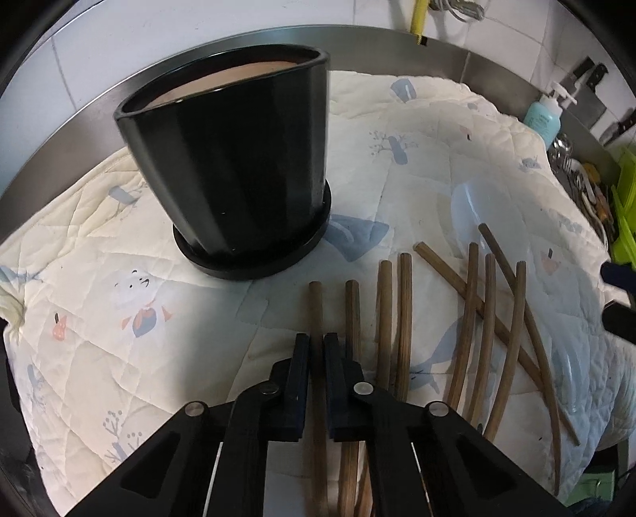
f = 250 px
Operator: Say the depth of the point at (x=386, y=251).
Robot: 15.4 centimetres
Operator: Tell me which of the point at (x=154, y=389) and the point at (x=458, y=269) is more distant from the lens.
Robot: the point at (x=458, y=269)
Operator: How far back is the point at (x=404, y=76) relative to the point at (x=249, y=187), as seen by the camera?
Robot: 15.4 centimetres
Operator: Between the point at (x=427, y=235) and the point at (x=328, y=397), which is at greater depth?
Robot: the point at (x=427, y=235)
